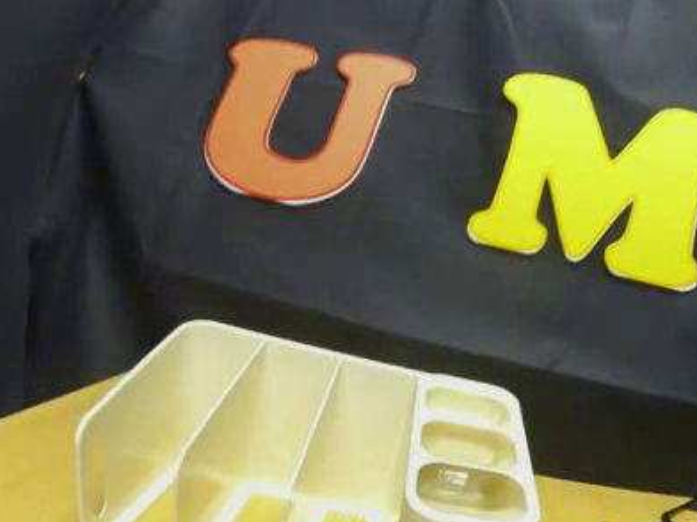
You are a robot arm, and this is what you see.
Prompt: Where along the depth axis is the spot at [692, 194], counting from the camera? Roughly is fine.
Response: Around 68cm

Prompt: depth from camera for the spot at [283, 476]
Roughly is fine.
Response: Around 54cm

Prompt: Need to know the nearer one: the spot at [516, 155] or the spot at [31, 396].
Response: The spot at [516, 155]

